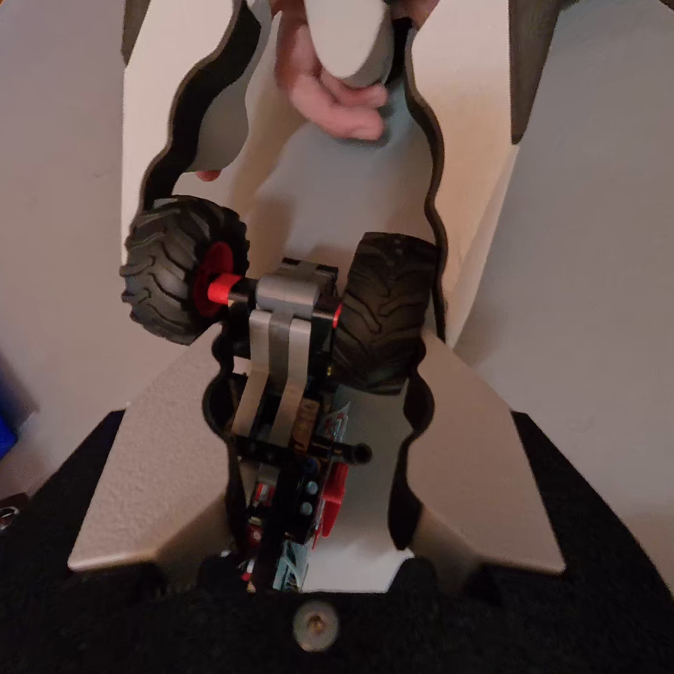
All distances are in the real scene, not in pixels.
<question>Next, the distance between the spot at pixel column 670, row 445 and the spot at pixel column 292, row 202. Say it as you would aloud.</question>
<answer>Twenty-two centimetres</answer>
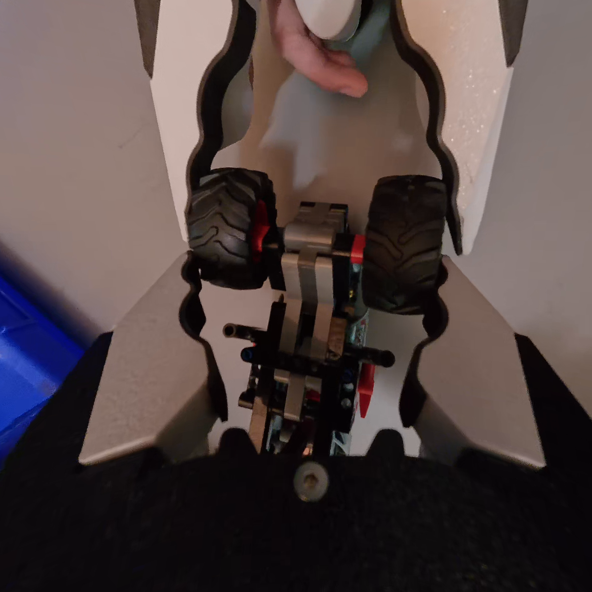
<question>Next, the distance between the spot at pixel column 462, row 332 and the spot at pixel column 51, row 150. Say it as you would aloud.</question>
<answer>Thirty-two centimetres</answer>
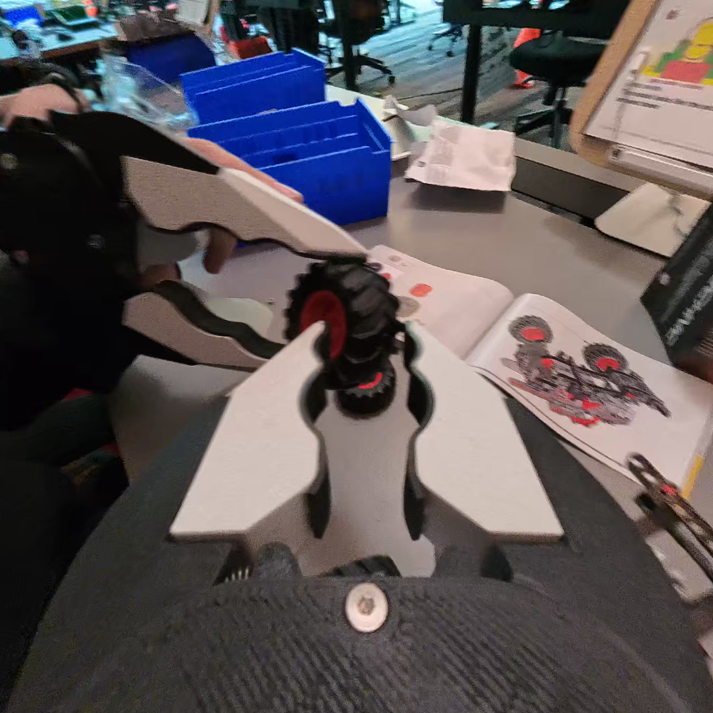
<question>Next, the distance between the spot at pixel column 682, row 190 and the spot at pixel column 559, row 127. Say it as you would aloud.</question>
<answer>Two hundred twenty-six centimetres</answer>
